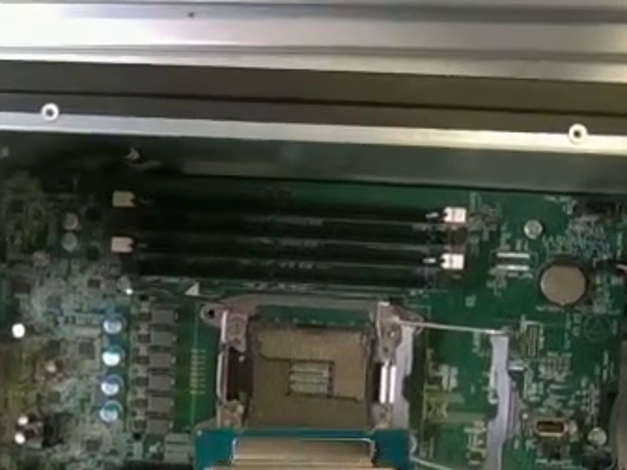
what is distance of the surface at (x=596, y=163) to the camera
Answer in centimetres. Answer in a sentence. Seen from the camera, the surface at (x=596, y=163) lies at a depth of 22.9 cm.
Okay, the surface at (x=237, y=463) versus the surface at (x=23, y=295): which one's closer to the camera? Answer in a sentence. Of the surface at (x=237, y=463) and the surface at (x=23, y=295), the camera is closer to the surface at (x=237, y=463).
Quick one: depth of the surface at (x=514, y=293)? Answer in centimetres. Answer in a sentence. From where the picture was taken, the surface at (x=514, y=293) is about 35.1 cm away.
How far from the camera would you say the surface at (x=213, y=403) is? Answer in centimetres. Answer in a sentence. The estimated depth of the surface at (x=213, y=403) from the camera is 33.8 cm.
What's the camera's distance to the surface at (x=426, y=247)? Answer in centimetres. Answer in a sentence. Judging by eye, the surface at (x=426, y=247) is 34.7 cm from the camera.
